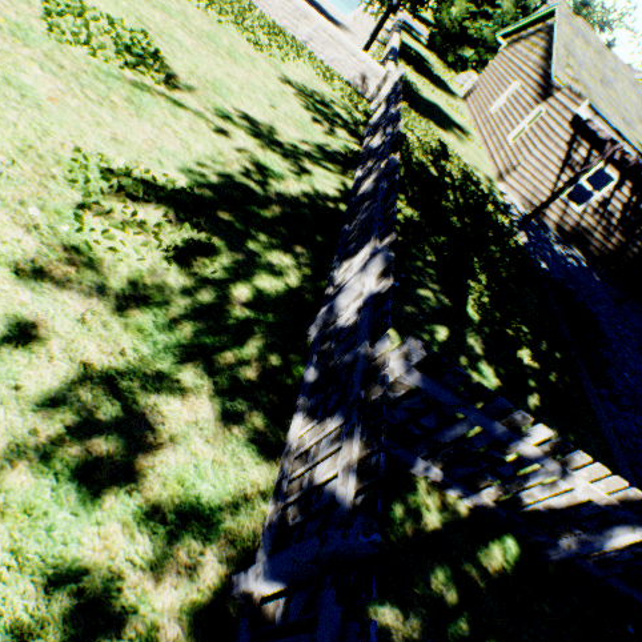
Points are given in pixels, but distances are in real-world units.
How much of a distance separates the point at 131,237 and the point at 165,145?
1877mm

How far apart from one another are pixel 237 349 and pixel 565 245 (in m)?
16.9

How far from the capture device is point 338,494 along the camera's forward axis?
2.23 m

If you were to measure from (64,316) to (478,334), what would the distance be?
6111 millimetres

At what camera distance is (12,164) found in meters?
3.59

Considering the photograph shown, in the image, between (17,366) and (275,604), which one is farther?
(17,366)

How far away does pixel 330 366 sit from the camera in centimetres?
352

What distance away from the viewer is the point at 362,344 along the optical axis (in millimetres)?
3102

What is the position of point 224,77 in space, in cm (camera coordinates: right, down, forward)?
(-173, -431, 757)

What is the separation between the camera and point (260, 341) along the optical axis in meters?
4.07

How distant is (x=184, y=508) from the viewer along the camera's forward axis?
2715 mm

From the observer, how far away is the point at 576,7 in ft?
163

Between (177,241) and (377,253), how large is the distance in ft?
6.56

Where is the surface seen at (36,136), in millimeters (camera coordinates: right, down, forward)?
(-2740, -1772, 3962)

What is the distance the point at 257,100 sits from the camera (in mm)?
7836

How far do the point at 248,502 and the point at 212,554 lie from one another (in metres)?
0.44

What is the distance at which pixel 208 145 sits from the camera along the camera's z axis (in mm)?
5780

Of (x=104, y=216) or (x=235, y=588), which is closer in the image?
(x=235, y=588)

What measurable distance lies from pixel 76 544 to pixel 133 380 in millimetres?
1129

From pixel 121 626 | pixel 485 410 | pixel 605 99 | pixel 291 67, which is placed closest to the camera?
pixel 121 626

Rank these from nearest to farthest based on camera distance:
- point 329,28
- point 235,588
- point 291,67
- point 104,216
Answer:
point 235,588, point 104,216, point 291,67, point 329,28

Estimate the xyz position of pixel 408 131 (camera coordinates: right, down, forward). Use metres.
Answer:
(2.65, -5.85, 13.51)

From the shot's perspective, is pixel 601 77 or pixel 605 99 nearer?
pixel 605 99
